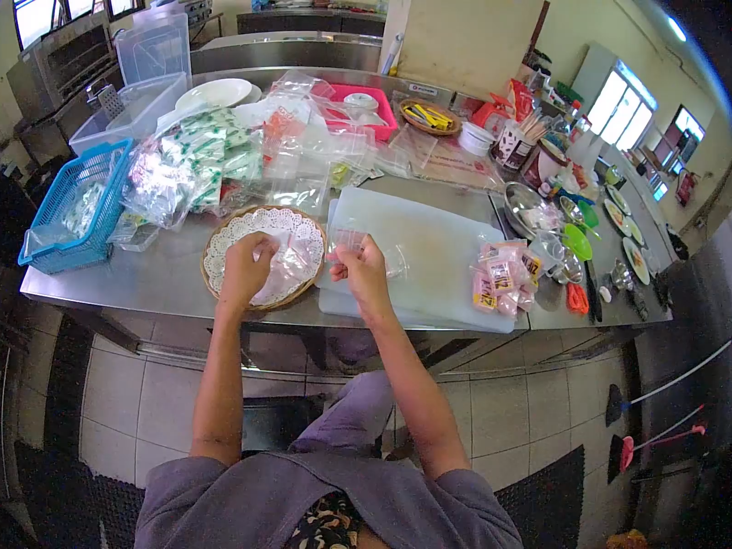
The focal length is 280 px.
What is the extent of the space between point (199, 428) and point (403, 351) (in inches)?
11.12

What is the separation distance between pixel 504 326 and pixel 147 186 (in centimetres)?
72.3

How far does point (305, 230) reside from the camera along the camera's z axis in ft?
1.535

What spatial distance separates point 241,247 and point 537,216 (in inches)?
26.76

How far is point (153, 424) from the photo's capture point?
34.94 inches

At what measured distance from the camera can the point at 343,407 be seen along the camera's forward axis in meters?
0.577

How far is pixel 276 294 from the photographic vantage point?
1.313 feet

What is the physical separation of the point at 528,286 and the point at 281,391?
3.232 ft

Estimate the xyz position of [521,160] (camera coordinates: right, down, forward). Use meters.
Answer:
(0.495, -0.354, 0.735)

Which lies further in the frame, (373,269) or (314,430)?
(314,430)

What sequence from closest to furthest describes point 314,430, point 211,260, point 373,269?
point 373,269 → point 211,260 → point 314,430

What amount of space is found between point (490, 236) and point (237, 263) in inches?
18.02

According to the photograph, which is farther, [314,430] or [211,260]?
[314,430]

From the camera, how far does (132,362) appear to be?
984 mm

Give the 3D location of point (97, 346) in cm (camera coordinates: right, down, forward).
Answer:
(-143.0, 38.5, 96.4)

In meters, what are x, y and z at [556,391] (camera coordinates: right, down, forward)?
(1.170, 0.671, 1.302)

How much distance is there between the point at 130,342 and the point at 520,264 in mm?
1406

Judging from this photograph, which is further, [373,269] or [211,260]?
[211,260]

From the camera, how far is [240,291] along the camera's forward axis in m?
0.332

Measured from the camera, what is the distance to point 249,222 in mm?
469

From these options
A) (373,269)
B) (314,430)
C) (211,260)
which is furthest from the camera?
(314,430)

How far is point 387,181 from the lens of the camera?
60.5 cm

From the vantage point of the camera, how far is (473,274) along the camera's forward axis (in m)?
0.469
